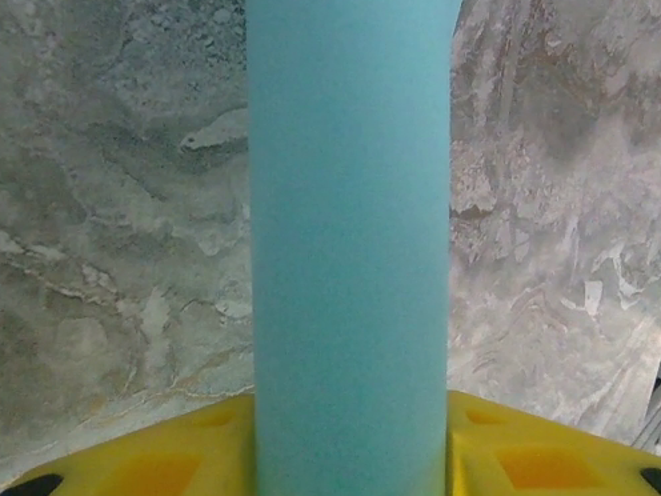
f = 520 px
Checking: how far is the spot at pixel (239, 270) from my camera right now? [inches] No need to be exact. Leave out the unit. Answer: 4
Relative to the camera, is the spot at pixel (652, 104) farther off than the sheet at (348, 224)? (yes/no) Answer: Yes
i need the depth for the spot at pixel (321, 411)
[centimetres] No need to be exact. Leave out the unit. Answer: 6
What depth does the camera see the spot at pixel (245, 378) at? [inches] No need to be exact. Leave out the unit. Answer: 5
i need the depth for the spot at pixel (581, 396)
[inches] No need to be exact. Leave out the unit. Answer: 13
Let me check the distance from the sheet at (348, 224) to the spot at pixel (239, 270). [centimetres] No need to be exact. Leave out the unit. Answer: 6
